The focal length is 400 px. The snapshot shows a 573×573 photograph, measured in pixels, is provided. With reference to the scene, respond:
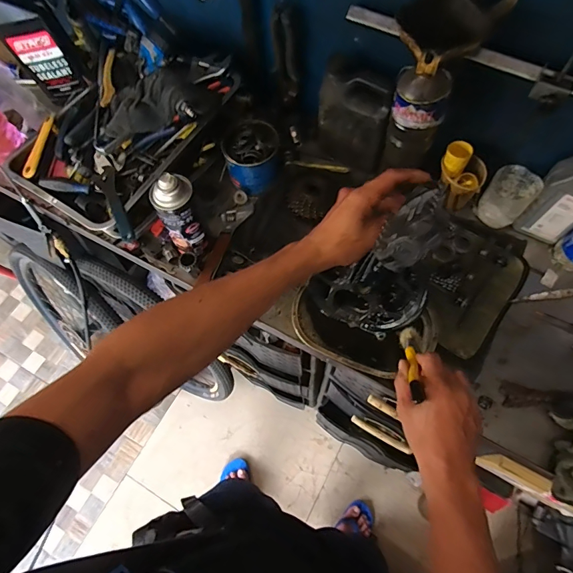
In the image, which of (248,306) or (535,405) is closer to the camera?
(248,306)

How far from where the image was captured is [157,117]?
68.4 centimetres

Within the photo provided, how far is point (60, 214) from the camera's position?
78.0 cm

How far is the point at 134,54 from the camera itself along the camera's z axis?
0.756 m

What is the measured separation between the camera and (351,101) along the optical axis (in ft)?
2.110

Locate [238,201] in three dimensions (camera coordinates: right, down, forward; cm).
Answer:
(-8.9, -15.9, 74.2)

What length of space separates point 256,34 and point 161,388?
63.2 cm

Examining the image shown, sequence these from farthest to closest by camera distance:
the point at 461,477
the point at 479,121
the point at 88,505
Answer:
the point at 88,505 > the point at 479,121 > the point at 461,477

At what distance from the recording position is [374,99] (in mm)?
626

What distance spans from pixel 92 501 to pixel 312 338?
1143mm

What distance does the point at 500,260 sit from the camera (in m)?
0.668

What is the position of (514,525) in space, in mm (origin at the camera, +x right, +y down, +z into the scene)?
(683, 715, 1187)

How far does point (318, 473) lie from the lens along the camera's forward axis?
131.8 centimetres

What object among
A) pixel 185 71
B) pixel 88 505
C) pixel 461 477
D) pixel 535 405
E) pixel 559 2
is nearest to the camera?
pixel 461 477

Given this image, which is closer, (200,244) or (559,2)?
(559,2)

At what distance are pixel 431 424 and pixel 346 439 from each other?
758 millimetres

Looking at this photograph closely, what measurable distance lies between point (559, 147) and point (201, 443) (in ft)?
4.274

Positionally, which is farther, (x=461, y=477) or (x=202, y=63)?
(x=202, y=63)

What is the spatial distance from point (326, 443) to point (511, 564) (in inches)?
24.85

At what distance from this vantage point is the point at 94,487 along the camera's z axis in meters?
1.309

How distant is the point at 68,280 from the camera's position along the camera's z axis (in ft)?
3.355

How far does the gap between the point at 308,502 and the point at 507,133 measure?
119.3 cm

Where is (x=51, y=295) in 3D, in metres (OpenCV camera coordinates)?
(-0.795, 0.031, 1.342)
